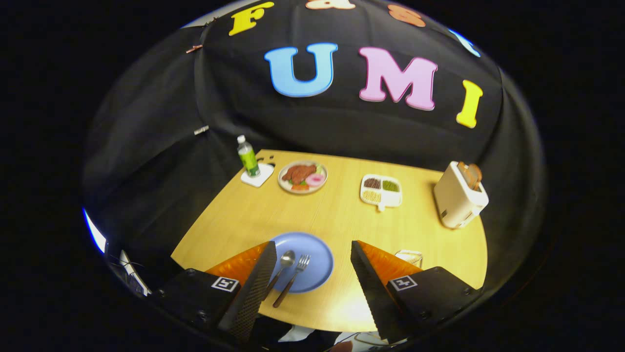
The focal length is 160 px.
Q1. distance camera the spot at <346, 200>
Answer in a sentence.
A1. The spot at <346, 200> sits about 560 millimeters away.

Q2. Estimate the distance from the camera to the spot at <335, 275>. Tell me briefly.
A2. 343 millimeters or so.

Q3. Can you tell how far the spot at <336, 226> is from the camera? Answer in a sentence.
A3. It's roughly 472 millimeters from the lens.

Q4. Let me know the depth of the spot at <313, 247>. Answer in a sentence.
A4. That's 407 millimeters.

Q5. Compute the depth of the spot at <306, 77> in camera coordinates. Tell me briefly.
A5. Close to 529 millimeters.

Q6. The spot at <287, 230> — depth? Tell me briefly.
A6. About 467 millimeters from the camera.

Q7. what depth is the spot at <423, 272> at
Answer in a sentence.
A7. It's 67 millimeters away.

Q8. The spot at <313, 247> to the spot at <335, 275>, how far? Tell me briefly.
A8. Looks like 109 millimeters.

